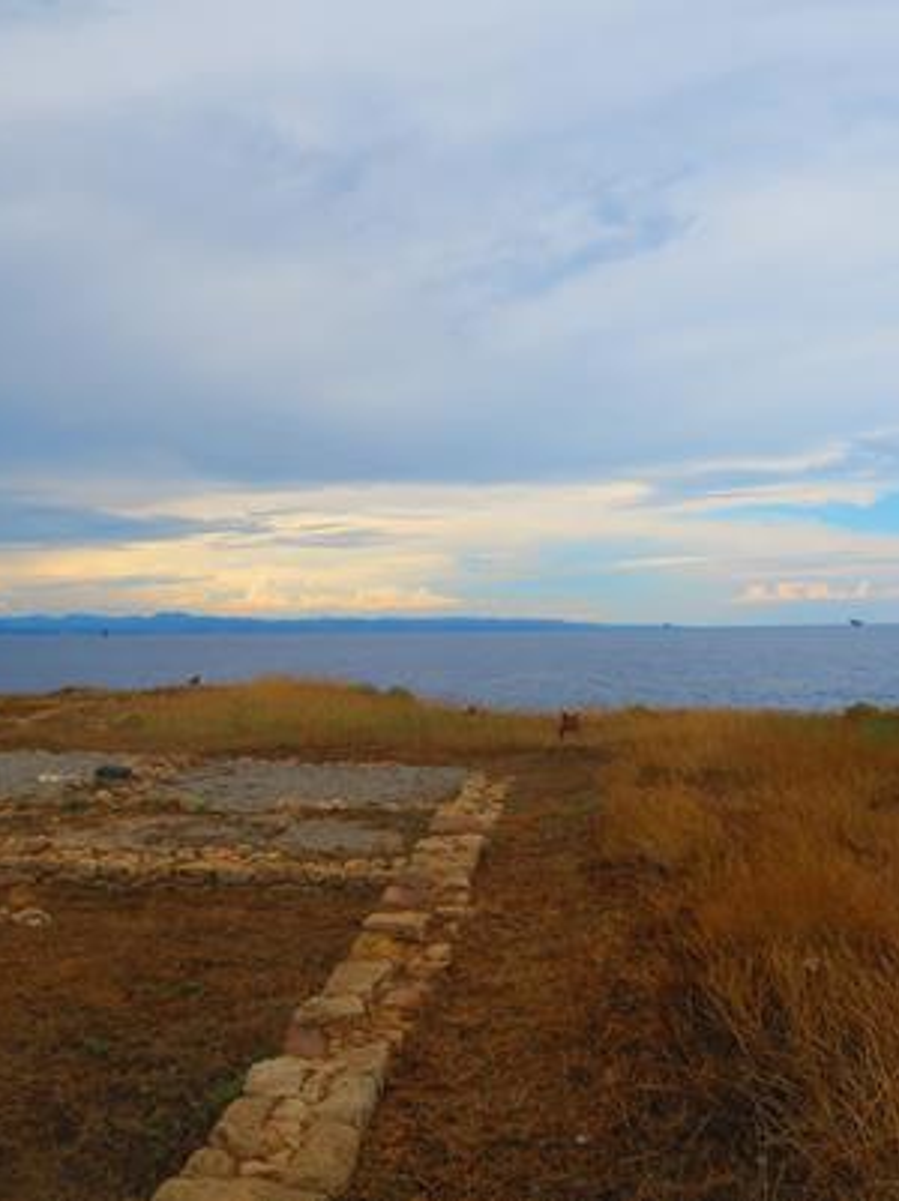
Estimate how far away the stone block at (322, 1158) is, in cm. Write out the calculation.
Opposite edges: (342, 1122), (311, 1192)
Actual size ~ 28.4 cm
Size in the image = sqrt((342 - 311)**2 + (1192 - 1122)**2) = 77 px
Focal length ~ 1070 px
Depth = focal length * actual size / size in the image = 1070 * 28.4 / 77 = 394.6 cm
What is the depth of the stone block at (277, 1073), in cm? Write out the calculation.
Opposite edges: (245, 1076), (309, 1076)
Actual size ~ 28.1 cm
Size in the image = 309 - 245 = 64 px
Depth = focal length * actual size / size in the image = 1070 * 28.1 / 64 = 469.8 cm
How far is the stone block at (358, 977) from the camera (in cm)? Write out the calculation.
Opposite edges: (324, 992), (392, 964)
Actual size ~ 40.9 cm
Size in the image = sqrt((392 - 324)**2 + (992 - 964)**2) = 74 px
Depth = focal length * actual size / size in the image = 1070 * 40.9 / 74 = 591.4 cm
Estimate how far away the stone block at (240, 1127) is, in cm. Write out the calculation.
Opposite edges: (211, 1132), (273, 1132)
Actual size ~ 24.2 cm
Size in the image = 273 - 211 = 62 px
Depth = focal length * actual size / size in the image = 1070 * 24.2 / 62 = 417.6 cm
